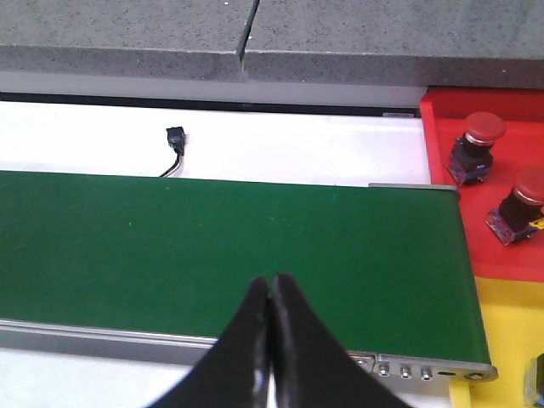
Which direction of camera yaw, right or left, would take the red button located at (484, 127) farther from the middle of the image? left
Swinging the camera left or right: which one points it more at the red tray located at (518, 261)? right
